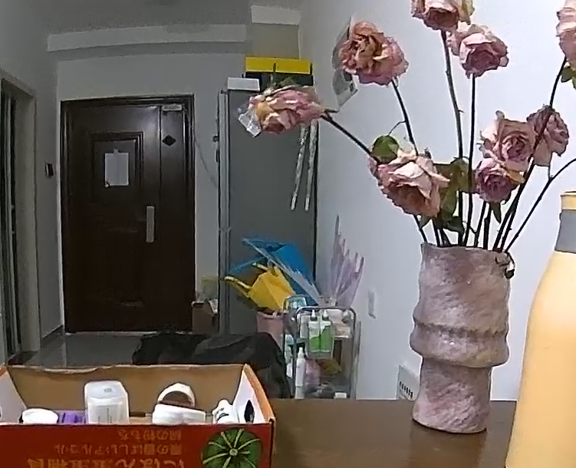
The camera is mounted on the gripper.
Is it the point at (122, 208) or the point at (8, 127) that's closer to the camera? point at (8, 127)
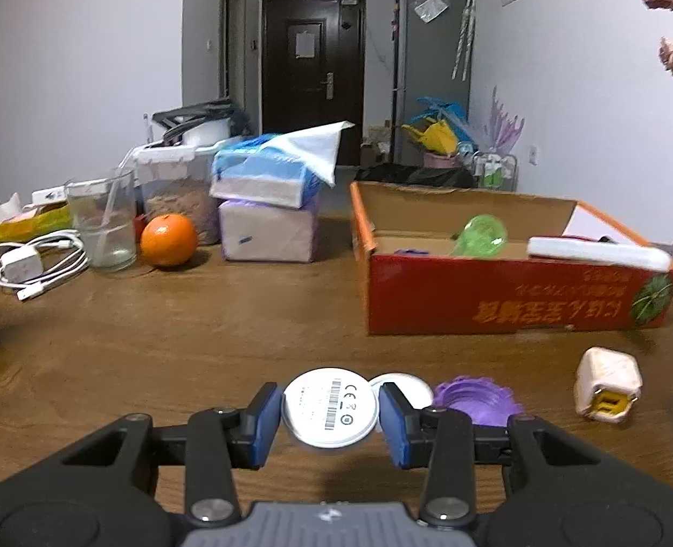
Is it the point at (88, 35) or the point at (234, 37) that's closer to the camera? point at (88, 35)
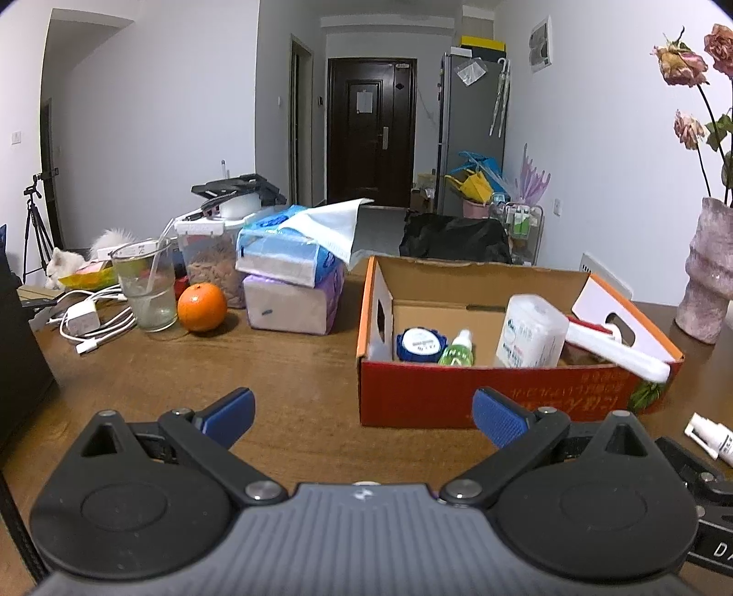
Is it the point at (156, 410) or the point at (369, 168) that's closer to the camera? point at (156, 410)
